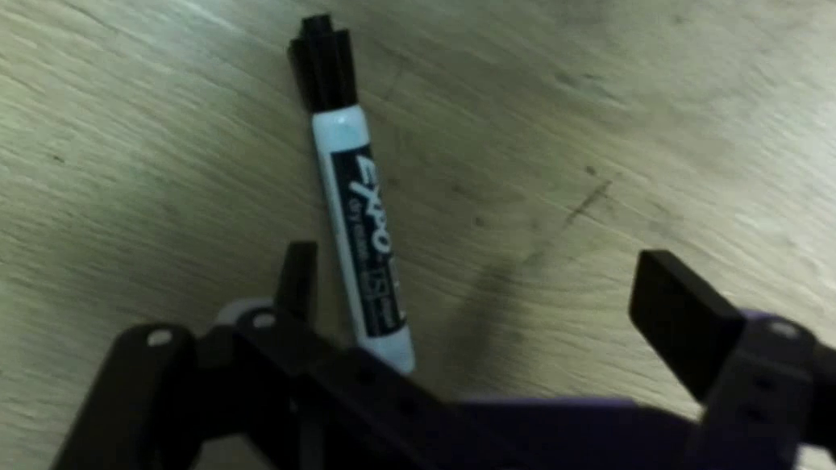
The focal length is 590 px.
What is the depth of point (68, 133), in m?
0.191
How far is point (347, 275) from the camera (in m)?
0.209
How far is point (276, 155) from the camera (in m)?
0.204
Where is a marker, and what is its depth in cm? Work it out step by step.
Position in the image: (360, 231)
Endpoints: (326, 201), (379, 190)
Size in the image = √((379 − 326)² + (201 − 190)²) = 54 px
Real size ≈ 1.8 cm
Depth = focal length × real size / size in the image = 590 × 1.8 / 54 = 19.7 cm
